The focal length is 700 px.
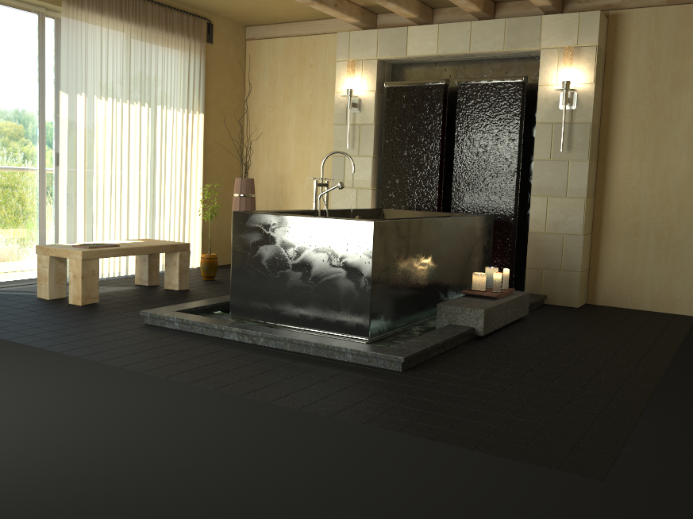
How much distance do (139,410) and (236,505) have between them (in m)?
0.97

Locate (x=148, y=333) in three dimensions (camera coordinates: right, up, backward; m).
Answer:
(-1.21, -0.45, -4.30)

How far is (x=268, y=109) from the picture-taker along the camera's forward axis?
776 cm

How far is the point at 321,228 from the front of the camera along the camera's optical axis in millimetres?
4298

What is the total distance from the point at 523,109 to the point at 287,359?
3454 mm

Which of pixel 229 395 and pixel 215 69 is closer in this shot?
pixel 229 395

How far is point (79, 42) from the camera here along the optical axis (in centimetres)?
596

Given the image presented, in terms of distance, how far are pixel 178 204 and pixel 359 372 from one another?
4112mm

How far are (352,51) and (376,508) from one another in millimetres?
5452

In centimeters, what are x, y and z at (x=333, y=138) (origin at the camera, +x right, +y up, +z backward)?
(-14, 127, -737)

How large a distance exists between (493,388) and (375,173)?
3747mm

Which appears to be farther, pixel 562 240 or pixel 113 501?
pixel 562 240

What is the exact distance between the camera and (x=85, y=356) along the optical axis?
371 cm

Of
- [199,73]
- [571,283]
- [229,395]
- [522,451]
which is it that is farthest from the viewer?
[199,73]

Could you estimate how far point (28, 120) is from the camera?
5838 millimetres

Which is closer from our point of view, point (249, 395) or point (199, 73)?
point (249, 395)

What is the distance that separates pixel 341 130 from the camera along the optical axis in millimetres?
6931

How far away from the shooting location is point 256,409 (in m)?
2.98

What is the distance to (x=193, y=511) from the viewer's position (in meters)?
2.04

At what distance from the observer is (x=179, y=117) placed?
23.0 ft

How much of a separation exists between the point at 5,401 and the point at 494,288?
10.6 ft

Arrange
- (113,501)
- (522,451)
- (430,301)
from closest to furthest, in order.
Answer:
(113,501), (522,451), (430,301)

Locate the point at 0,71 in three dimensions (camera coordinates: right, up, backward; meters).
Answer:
(-2.75, 1.50, -5.59)
